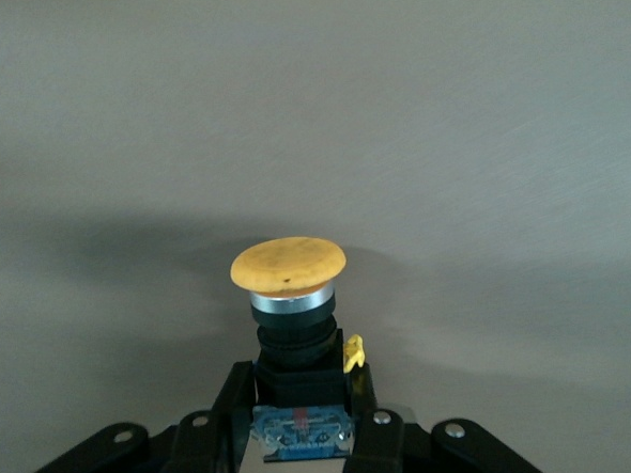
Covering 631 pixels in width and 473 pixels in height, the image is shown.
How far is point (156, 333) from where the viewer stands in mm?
199

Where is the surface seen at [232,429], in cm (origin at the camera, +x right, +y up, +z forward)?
(-2.5, -5.8, 12.5)

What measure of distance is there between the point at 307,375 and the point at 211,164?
104mm

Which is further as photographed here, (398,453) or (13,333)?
(13,333)

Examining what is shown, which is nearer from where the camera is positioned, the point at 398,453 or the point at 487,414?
the point at 398,453

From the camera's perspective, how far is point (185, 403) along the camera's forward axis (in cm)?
19.9

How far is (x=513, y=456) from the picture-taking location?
9.6 cm

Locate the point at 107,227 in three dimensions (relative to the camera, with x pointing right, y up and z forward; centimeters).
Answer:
(-9.8, 0.4, 19.8)

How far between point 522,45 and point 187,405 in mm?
224

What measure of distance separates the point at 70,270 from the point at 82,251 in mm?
12

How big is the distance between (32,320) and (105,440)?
130 mm

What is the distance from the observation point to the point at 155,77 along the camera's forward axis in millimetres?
191

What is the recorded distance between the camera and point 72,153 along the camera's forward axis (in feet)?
0.649

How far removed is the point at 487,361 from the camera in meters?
0.183

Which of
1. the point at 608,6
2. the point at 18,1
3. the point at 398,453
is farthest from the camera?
the point at 18,1

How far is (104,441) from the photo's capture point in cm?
10.8

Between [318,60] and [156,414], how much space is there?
183mm

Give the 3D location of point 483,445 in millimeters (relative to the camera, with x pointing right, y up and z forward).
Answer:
(42, -52, 101)

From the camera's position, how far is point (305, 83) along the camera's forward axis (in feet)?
0.599

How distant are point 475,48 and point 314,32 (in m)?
0.070

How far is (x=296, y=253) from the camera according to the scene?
15.0 cm

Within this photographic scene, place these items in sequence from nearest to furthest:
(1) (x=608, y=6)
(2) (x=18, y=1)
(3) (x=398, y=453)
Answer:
1. (3) (x=398, y=453)
2. (1) (x=608, y=6)
3. (2) (x=18, y=1)

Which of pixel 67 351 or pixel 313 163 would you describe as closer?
pixel 313 163
